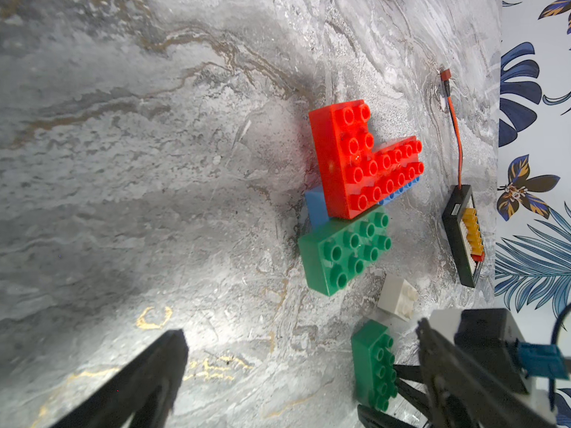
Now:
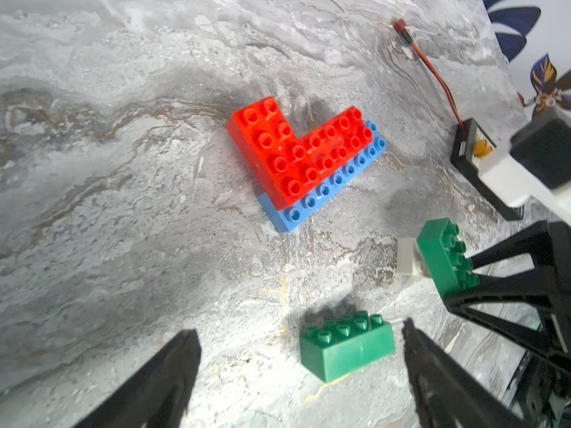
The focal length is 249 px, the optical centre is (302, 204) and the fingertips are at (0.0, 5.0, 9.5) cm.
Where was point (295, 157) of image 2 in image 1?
[369, 172]
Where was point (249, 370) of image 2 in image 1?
[226, 373]
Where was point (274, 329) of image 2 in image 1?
[262, 334]
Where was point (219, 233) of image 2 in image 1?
[242, 213]
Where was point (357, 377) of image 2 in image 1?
[318, 400]
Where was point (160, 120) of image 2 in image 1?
[220, 58]
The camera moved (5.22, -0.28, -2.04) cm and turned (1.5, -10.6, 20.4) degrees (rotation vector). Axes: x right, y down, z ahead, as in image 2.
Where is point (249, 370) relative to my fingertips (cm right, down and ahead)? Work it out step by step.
Same point in image 1: (226, 373)
Lens distortion: small
Corrected for the turn = (226, 373) rotated by (-1.5, 10.6, -20.4) degrees = (336, 388)
Parallax in x = 336 − 249 = 87 px
Pixels from centre = 336 − 302 = 34 px
Depth = (focal length × move right − pixels from centre × move ahead) / parallax = (249 × 5.22 − 34 × (-2.04)) / 87 = (1299.78 − (-69.36)) / 87 = 1369.14 / 87 = 15.7 cm
Right of the camera ≈ -3.3 cm
Down from the camera ≈ 9.8 cm
Offset = (right, down, depth) − fingertips = (-3.3, 9.8, 15.7) − (0.0, 5.0, 9.5) = (-3.3, 4.8, 6.2) cm
If I closed now, would that point be between the fingertips? no
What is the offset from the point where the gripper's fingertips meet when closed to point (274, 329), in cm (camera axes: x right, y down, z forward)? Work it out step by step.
Same point in image 1: (262, 334)
Lens distortion: small
Corrected for the turn = (262, 334) rotated by (-1.5, 10.6, -20.4) degrees = (357, 341)
Parallax in x = 357 − 274 = 83 px
Pixels from centre = 357 − 302 = 55 px
Depth = (focal length × move right − pixels from centre × move ahead) / parallax = (249 × 5.22 − 55 × (-2.04)) / 83 = (1299.78 − (-112.2)) / 83 = 1411.98 / 83 = 17.0 cm
Right of the camera ≈ -1.9 cm
Down from the camera ≈ 8.0 cm
Offset = (right, down, depth) − fingertips = (-1.9, 8.0, 17.0) − (0.0, 5.0, 9.5) = (-1.9, 3.0, 7.5) cm
If I closed now, would that point be between the fingertips? no
